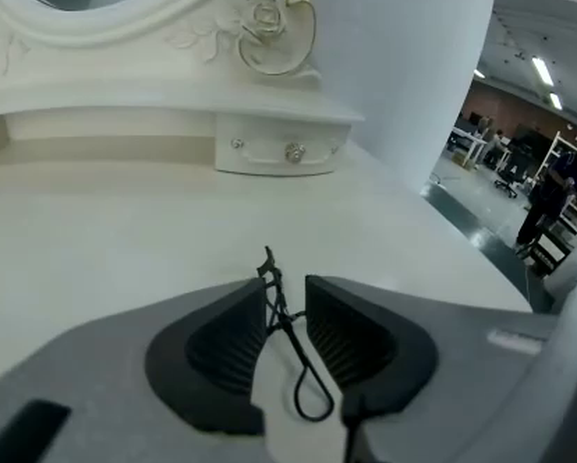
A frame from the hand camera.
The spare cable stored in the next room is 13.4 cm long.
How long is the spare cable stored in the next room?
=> The spare cable is 13.4 cm long.
between the spot at pixel (117, 294) and the spot at pixel (434, 236) which is further from camera
=> spot at pixel (434, 236)
what's the real distance the table located at (105, 230) to the spot at pixel (117, 294)
In centimetres, please. Roughly is fine. Leave out the unit.
=> 7
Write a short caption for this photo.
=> A gripper reaches over a white dressing table toward a thin black looped item.
If you measured straight from the spot at pixel (170, 195) to the spot at pixel (389, 145) with a ruler, what would you get, in centimetres? Roughly is fine. Leave out the unit.
=> 54
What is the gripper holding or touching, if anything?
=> Perhaps a thin black looped object; contact is unclear
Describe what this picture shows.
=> A gripper with black ribbed fingers is positioned around a thin black looped object on a cream-white vanity with carved floral trim and a small drawer, with an office-like room in the background at right.
